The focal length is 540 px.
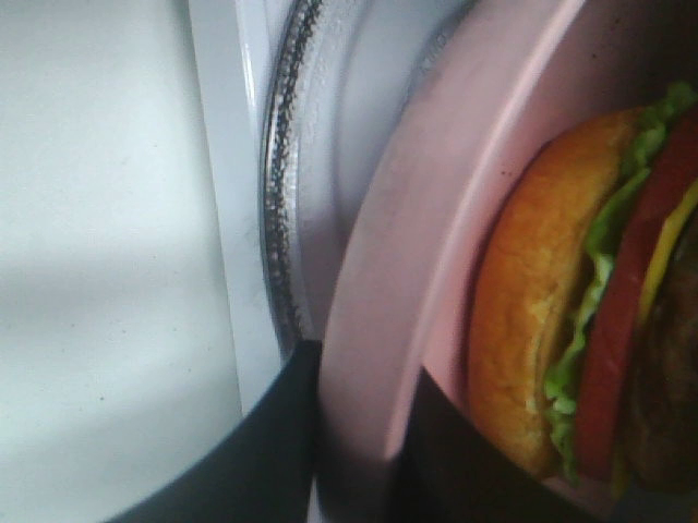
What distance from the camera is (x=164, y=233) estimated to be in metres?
0.171

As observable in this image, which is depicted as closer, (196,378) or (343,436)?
(343,436)

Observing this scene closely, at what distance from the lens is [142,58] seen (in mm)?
165

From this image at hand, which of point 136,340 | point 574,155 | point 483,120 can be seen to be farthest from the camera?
point 136,340

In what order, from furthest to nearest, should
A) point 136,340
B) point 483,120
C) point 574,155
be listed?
point 136,340 > point 574,155 > point 483,120

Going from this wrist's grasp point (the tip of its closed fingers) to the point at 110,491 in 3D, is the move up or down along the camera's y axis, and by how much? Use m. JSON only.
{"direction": "down", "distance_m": 0.045}

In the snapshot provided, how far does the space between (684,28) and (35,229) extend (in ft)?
0.585

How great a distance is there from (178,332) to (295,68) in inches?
3.57

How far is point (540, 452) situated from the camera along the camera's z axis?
13.5 cm

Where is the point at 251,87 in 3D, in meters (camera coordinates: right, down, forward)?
(-0.025, -0.040, 0.141)

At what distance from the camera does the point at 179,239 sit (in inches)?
6.87

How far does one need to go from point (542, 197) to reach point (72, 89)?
0.130m

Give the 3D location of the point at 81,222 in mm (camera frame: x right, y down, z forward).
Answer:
(-76, -5, 157)

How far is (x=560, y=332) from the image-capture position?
0.422 feet

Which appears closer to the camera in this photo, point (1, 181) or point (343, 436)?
point (343, 436)

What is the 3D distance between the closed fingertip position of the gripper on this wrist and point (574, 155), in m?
0.079

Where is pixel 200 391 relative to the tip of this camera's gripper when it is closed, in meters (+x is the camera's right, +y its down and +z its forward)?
(-0.050, 0.018, 0.062)

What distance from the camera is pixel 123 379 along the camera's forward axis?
6.57 inches

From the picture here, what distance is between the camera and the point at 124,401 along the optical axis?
0.168m

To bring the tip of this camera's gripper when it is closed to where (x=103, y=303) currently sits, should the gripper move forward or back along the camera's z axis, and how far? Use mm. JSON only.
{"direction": "forward", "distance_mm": 41}

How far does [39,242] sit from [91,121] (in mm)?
37

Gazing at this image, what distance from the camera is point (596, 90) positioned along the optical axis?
14.2 centimetres

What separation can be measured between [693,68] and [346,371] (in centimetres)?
12.9

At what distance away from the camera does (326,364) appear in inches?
3.43

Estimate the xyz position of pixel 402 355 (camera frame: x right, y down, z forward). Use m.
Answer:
(0.008, 0.016, 0.077)

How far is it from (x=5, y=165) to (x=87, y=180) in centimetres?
2.0

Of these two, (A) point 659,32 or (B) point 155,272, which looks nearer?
(A) point 659,32
